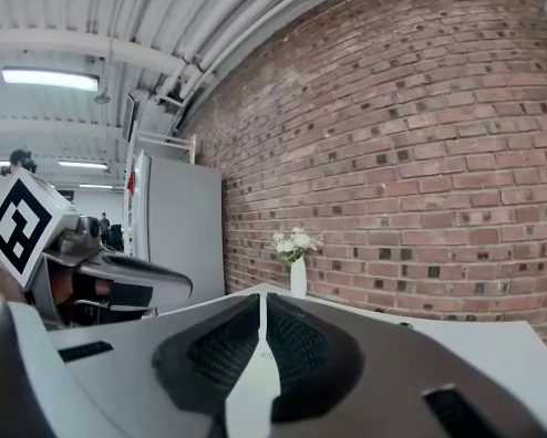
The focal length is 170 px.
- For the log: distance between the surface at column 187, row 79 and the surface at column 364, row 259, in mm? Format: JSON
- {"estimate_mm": 2053}
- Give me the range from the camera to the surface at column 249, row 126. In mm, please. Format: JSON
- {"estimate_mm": 1024}
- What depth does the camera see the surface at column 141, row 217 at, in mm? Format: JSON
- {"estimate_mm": 740}
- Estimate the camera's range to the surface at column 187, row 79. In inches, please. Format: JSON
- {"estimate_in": 48.4}
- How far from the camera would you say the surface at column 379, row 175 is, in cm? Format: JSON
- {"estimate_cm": 55.8}
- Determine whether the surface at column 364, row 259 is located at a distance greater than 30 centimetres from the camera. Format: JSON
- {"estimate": true}
